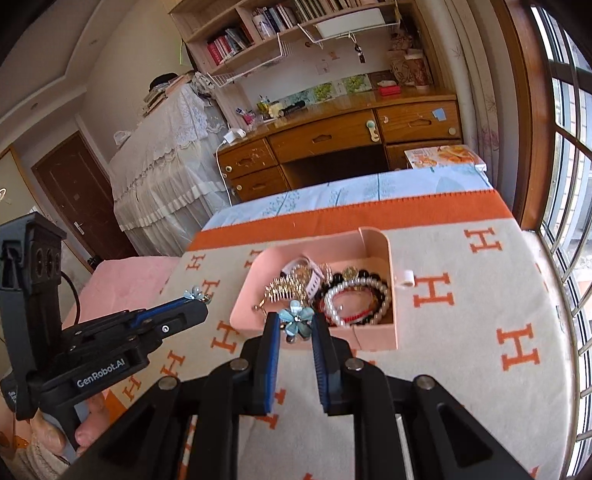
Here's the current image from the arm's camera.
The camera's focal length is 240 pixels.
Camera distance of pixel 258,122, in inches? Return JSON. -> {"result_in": 51.2}
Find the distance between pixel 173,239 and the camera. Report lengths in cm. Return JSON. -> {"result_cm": 162.6}
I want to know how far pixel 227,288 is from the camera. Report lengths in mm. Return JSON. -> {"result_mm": 369}
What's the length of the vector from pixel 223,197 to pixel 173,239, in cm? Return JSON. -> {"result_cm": 62.2}
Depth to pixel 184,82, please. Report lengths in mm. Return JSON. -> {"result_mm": 1083}
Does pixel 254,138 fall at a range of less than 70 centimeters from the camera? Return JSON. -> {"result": false}
